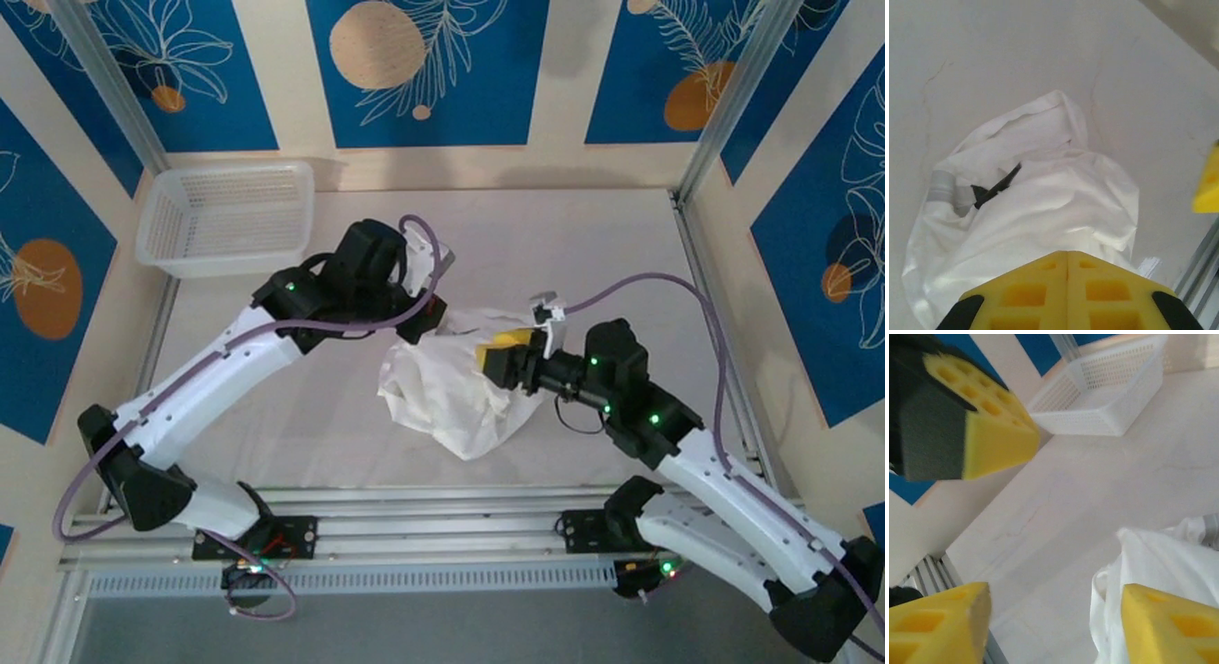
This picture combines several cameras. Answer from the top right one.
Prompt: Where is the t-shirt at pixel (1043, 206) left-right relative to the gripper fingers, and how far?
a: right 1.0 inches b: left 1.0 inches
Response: b

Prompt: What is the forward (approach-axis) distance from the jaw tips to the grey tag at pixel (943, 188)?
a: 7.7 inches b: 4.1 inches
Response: a

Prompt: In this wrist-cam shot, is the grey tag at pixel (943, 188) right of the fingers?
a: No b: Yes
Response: a

